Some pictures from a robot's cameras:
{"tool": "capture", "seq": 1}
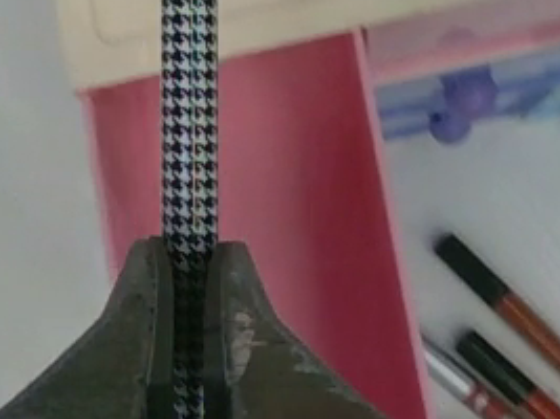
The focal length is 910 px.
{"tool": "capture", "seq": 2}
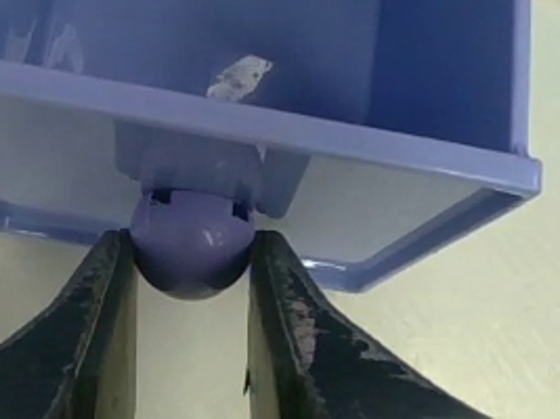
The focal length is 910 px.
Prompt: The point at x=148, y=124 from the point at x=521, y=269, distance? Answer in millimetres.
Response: 112 millimetres

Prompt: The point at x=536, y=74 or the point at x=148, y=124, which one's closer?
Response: the point at x=148, y=124

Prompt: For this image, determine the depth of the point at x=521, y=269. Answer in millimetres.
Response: 195 millimetres

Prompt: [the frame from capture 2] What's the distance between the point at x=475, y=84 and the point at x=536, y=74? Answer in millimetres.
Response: 82 millimetres

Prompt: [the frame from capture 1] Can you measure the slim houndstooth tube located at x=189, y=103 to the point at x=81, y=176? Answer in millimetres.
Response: 359 millimetres

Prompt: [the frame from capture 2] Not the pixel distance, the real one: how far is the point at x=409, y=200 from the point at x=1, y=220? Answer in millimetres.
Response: 77 millimetres

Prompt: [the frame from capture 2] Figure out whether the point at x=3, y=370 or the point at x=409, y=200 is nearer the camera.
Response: the point at x=3, y=370

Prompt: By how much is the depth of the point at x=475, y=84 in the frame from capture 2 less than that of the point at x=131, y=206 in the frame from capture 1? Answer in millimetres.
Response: 113 millimetres

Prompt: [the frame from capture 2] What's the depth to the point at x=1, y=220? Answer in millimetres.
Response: 160 millimetres

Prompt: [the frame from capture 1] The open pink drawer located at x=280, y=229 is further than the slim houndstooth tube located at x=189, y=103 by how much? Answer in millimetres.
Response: 118 millimetres

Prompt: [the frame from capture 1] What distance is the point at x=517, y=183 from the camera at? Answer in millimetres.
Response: 451 millimetres

